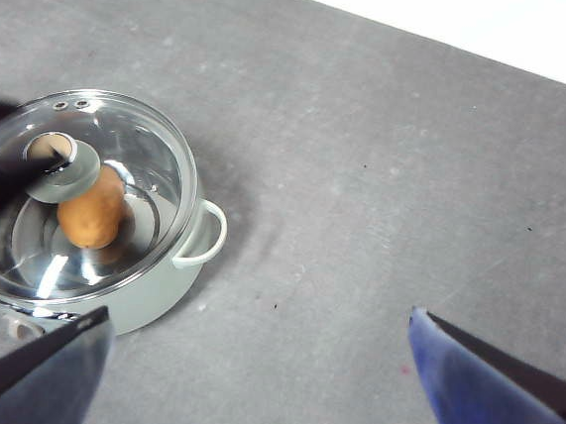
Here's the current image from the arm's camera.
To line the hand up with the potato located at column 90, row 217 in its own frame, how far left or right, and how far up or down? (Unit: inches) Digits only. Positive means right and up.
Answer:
[-6.9, -3.1]
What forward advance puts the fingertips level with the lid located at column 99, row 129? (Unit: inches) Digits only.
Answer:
14.9
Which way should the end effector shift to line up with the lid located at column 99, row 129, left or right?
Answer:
left
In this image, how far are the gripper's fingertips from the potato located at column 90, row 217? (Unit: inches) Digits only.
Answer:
14.6
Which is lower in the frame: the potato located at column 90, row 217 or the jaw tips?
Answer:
the jaw tips
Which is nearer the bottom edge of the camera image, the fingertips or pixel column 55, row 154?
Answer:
the fingertips
